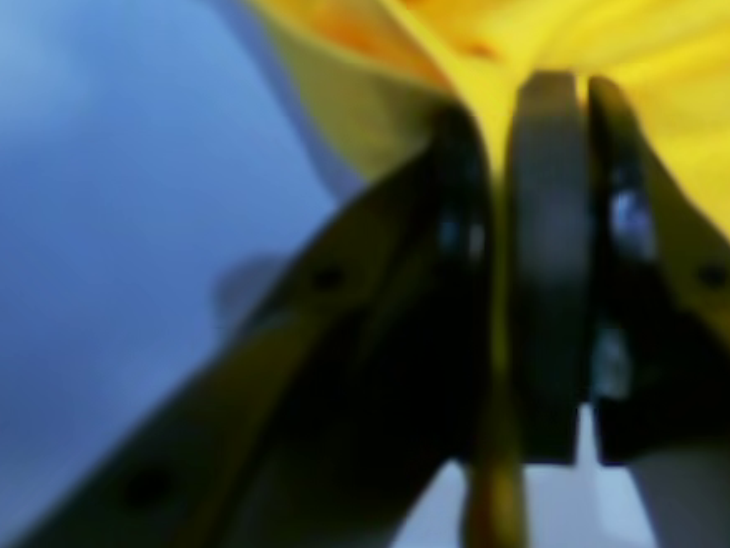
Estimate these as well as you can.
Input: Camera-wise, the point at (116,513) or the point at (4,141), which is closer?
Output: The point at (116,513)
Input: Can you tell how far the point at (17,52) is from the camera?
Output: 17.4cm
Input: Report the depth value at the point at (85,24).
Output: 16.8cm
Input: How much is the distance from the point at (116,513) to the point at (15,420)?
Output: 14.6cm
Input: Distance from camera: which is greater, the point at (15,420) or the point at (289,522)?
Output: The point at (15,420)
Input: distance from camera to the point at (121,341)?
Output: 18.8cm
